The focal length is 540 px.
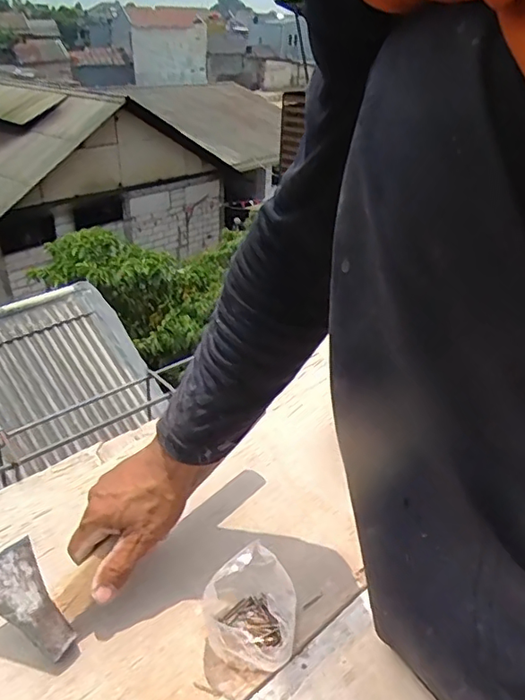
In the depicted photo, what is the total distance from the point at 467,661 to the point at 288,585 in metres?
0.174

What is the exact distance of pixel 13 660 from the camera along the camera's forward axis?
45.2 cm

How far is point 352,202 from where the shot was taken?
0.829 feet

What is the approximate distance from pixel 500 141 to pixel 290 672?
0.444 metres

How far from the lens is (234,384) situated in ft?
1.513

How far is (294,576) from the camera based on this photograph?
21.12 inches

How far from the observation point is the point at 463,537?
1.045 ft

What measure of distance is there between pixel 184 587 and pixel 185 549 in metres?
0.044

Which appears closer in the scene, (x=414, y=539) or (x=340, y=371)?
(x=340, y=371)

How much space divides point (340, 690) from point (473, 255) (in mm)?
338

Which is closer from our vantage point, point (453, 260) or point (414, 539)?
point (453, 260)

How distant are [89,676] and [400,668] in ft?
0.827

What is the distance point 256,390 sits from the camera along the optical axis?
46.8 cm

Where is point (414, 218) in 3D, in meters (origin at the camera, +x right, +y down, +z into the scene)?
(0.065, -0.056, 0.232)

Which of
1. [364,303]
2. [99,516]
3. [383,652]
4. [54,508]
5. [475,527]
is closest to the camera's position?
[364,303]

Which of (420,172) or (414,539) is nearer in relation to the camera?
(420,172)

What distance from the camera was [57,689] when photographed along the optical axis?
0.436m

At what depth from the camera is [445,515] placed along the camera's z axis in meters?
0.312

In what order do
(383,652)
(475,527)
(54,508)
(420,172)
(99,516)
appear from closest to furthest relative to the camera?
(420,172)
(475,527)
(383,652)
(99,516)
(54,508)

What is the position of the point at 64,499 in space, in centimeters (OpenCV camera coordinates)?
(-22.1, 16.7, 60.3)

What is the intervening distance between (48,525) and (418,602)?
0.404 m

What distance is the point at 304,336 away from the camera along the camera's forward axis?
44.5 centimetres

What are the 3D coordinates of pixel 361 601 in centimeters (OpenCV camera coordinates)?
(9.6, 24.3, 52.2)
